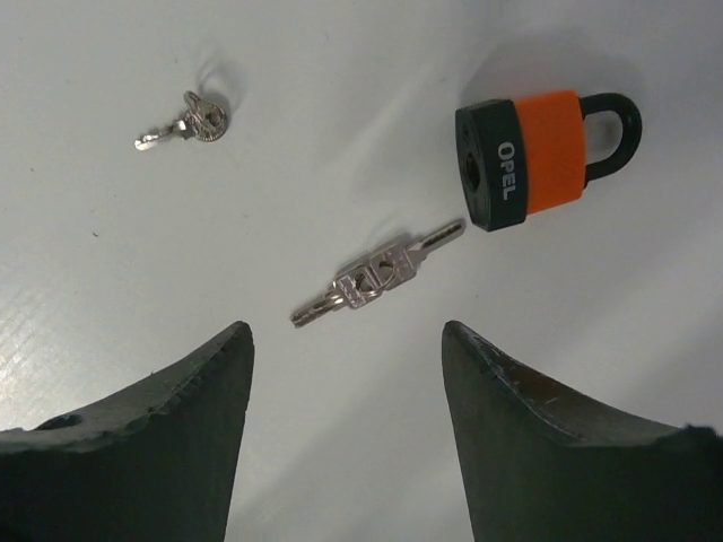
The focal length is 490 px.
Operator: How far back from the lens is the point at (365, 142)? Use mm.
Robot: It's about 186 millimeters away.
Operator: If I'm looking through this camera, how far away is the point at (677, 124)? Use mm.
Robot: Its depth is about 202 millimeters.
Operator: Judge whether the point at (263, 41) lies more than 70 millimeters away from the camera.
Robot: Yes
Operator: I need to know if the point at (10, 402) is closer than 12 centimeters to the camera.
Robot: No
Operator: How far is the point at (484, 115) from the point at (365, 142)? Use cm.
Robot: Just about 4.5 centimeters.
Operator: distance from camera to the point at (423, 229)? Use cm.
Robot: The depth is 20.3 centimeters.
